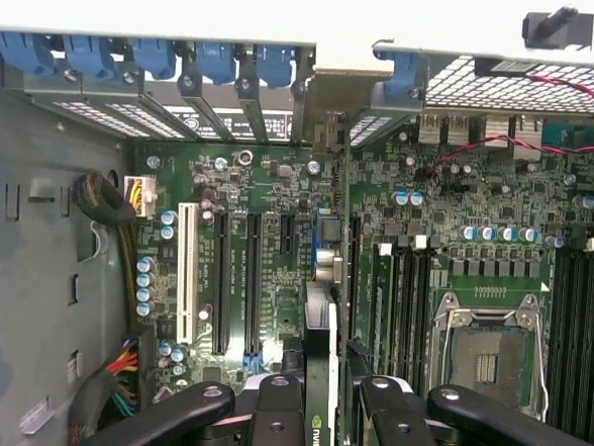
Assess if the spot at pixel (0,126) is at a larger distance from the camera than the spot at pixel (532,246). No
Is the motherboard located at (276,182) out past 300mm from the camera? No
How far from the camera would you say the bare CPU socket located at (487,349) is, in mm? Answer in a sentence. Along the camera's viewing axis, the bare CPU socket located at (487,349) is 256mm out.
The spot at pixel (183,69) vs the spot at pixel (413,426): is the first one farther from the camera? Yes
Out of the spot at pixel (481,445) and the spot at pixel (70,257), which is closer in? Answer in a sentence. Of the spot at pixel (481,445) and the spot at pixel (70,257), the lower depth value goes to the spot at pixel (481,445).
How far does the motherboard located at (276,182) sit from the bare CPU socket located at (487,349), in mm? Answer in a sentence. The real-world distance between the bare CPU socket located at (487,349) and the motherboard located at (276,182) is approximately 175mm.
